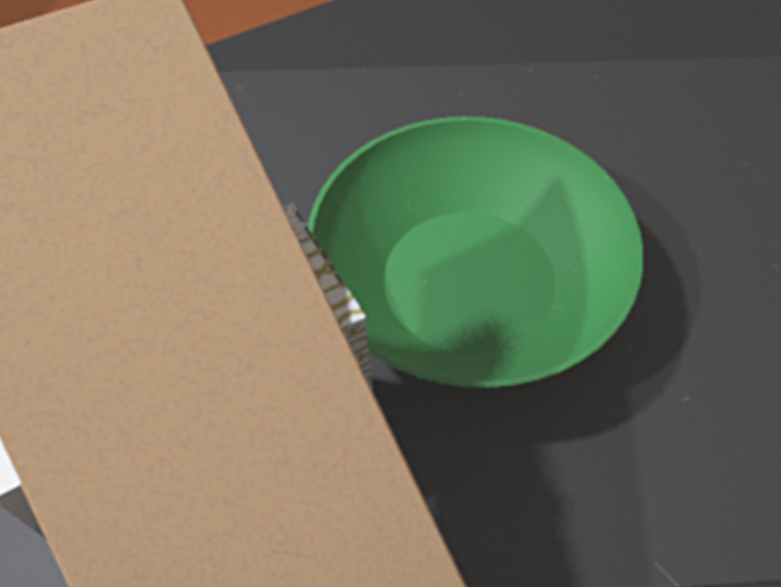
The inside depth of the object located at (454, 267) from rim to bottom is 2.5 centimeters.
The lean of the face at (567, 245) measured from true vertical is 49°.
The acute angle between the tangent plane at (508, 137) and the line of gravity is 30°.
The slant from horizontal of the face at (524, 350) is 40°.
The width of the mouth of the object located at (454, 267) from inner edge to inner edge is 10.5 centimeters.
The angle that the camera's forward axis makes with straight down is 33°.
